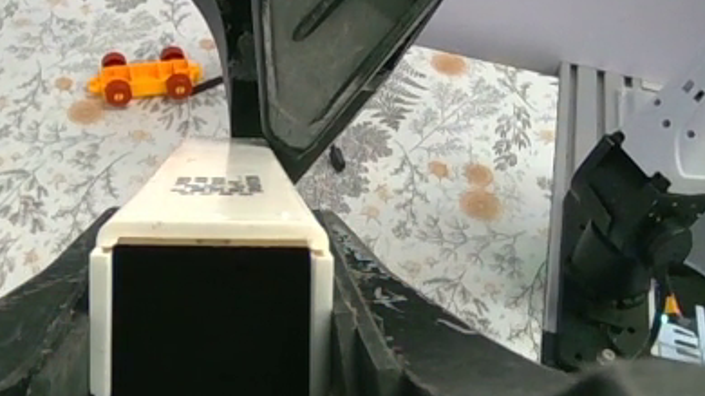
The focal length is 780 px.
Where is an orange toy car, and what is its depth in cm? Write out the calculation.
Position in the image: (163, 76)
Edges: (88, 82), (200, 69)
Span in pixels = sqrt((200 - 88)^2 + (82 - 69)^2) = 113 px
Real span ≈ 11.9 cm
Distance from the camera = focal length * real span / span in pixels = 780 * 11.9 / 113 = 82.1 cm
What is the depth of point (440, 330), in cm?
8.7
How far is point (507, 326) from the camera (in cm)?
63.5
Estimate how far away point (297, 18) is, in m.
0.228
